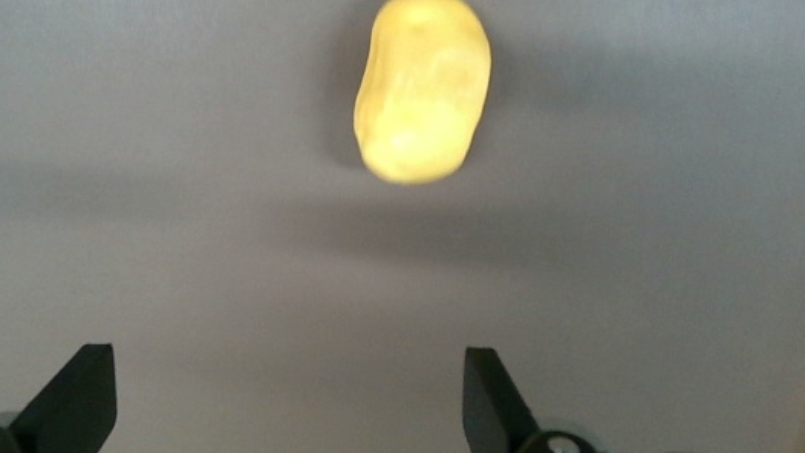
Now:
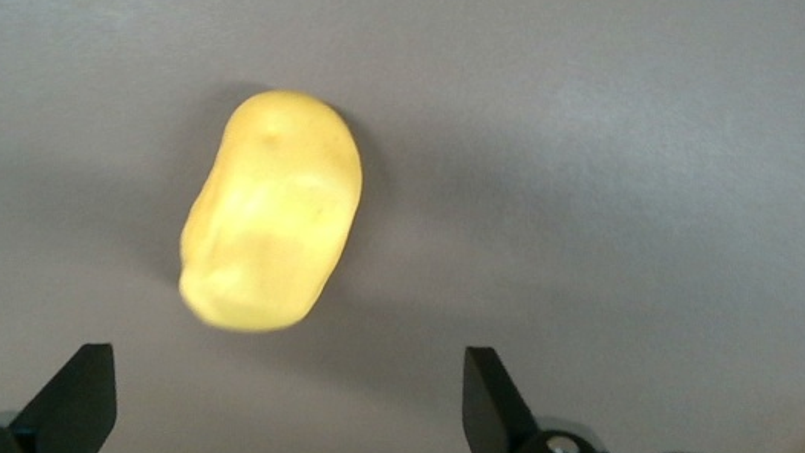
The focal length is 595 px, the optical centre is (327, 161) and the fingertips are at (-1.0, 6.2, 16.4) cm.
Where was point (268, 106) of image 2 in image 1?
[409, 1]
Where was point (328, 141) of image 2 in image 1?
[461, 21]
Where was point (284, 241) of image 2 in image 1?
[441, 104]
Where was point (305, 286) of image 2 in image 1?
[461, 138]
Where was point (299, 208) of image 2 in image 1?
[448, 78]
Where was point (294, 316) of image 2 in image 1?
[456, 162]
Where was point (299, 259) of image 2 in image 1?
[454, 116]
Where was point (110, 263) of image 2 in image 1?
[294, 157]
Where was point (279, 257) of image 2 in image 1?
[439, 118]
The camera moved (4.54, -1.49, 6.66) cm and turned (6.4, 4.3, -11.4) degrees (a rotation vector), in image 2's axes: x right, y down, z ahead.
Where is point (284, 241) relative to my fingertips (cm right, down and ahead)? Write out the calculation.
Same point in image 1: (441, 104)
Lens distortion: small
With the camera's turn undone = (441, 104) rotated by (-6.4, -4.3, 11.4) degrees = (398, 189)
Disparity in x = 398 - 284 = 114 px
Pixels from centre = 398 - 327 = 71 px
Depth = (focal length * move right - pixels from centre * move ahead) / disparity = (595 * 4.54 - 71 * 6.66) / 114 = (2701.3 - 472.86) / 114 = 2228.44 / 114 = 19.5 cm
Right of the camera = (x - centre x) * depth / focal length = (284 - 327) * 19.5 / 595 = -1.4 cm
Down from the camera = (y - centre y) * depth / focal length = (241 - 161) * 19.5 / 595 = 2.6 cm
Offset = (right, down, depth) - fingertips = (-1.4, 2.6, 19.5) - (-1.0, 6.2, 16.4) = (-0.4, -3.6, 3.1) cm
Between the fingers? no
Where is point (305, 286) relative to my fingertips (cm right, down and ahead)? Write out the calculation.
Same point in image 1: (461, 138)
Lens distortion: small
With the camera's turn undone = (461, 138) rotated by (-6.4, -4.3, 11.4) degrees = (411, 226)
Disparity in x = 411 - 305 = 106 px
Pixels from centre = 411 - 327 = 84 px
Depth = (focal length * move right - pixels from centre * move ahead) / disparity = (595 * 4.54 - 84 * 6.66) / 106 = (2701.3 - 559.44) / 106 = 2141.86 / 106 = 20.2 cm
Right of the camera = (x - centre x) * depth / focal length = (305 - 327) * 20.2 / 595 = -0.7 cm
Down from the camera = (y - centre y) * depth / focal length = (286 - 161) * 20.2 / 595 = 4.2 cm
Offset = (right, down, depth) - fingertips = (-0.7, 4.2, 20.2) - (-1.0, 6.2, 16.4) = (0.3, -2.0, 3.8) cm
Between the fingers? no
